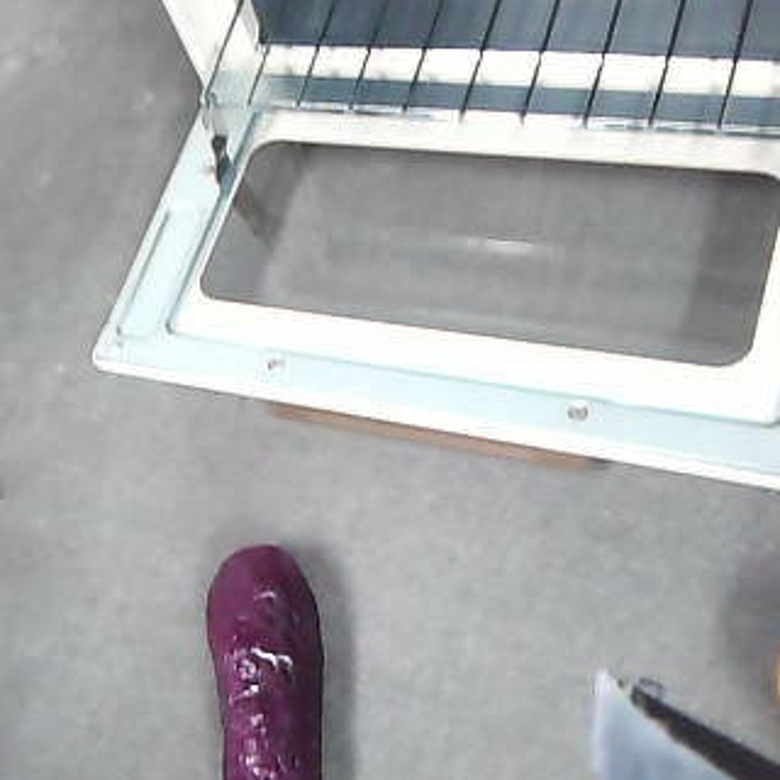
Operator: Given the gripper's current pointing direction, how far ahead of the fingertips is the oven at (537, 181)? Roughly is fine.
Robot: 40 centimetres
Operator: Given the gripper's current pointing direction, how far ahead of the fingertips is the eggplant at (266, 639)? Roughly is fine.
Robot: 25 centimetres
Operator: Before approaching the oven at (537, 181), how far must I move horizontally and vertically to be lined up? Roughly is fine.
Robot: Right: 14 centimetres; up: 3 centimetres
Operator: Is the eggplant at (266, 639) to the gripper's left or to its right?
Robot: Right
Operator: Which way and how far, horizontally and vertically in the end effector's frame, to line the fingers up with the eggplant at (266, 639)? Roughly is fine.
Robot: Right: 1 centimetre; down: 13 centimetres
